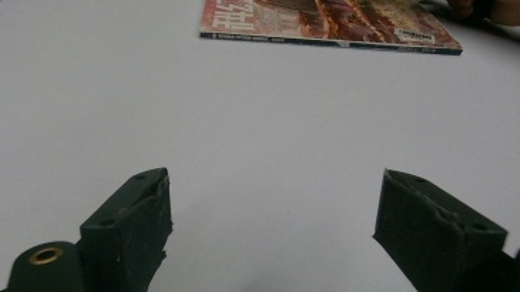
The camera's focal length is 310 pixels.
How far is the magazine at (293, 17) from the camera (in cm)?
33.8
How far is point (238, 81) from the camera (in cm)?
24.7
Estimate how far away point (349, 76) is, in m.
0.266
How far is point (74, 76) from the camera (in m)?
0.238
